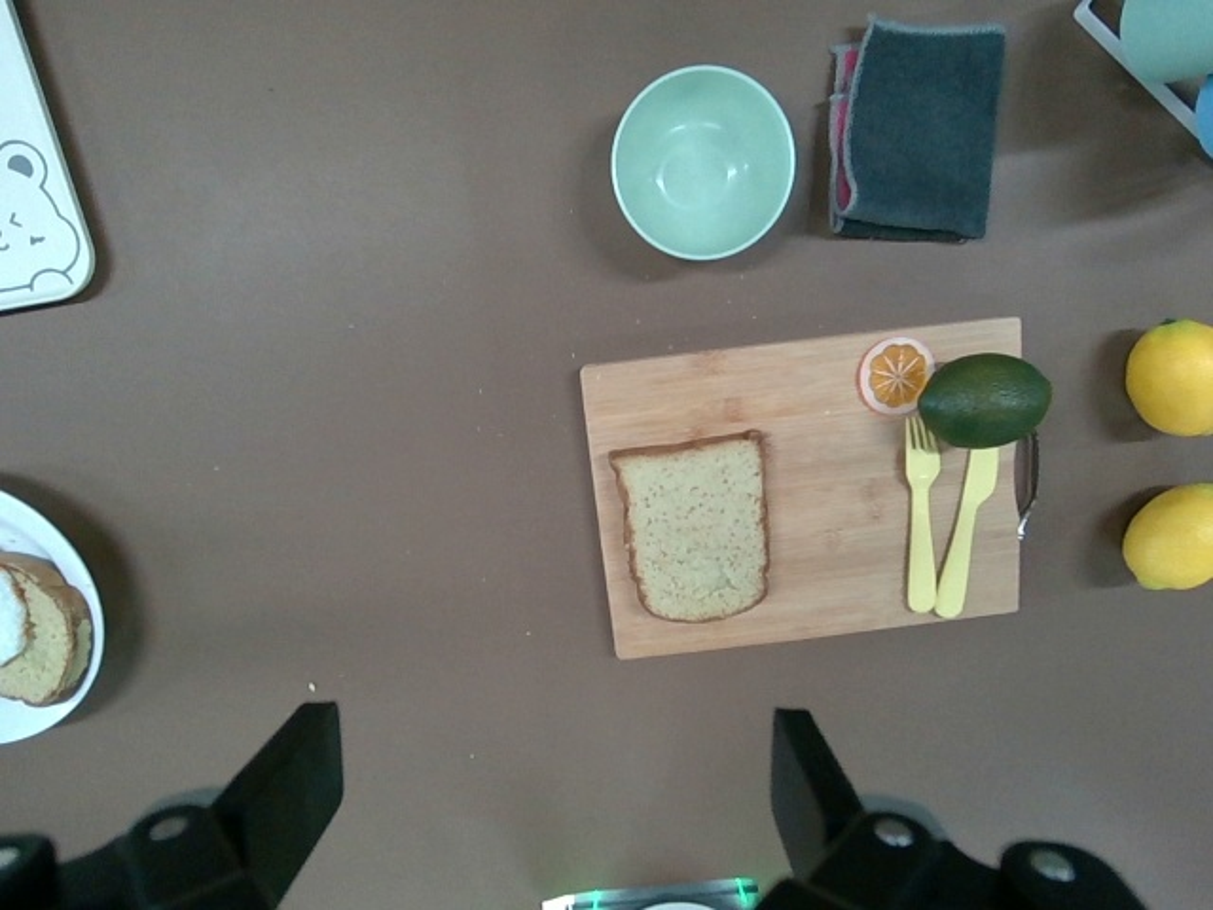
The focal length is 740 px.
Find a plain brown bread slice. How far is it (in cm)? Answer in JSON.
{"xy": [692, 493], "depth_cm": 56.2}
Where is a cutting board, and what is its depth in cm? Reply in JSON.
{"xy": [836, 482], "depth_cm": 56.4}
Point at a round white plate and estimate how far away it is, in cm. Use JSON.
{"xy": [27, 531], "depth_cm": 54.8}
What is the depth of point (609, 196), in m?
0.531
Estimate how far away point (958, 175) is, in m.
0.511
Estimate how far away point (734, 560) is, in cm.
57.3
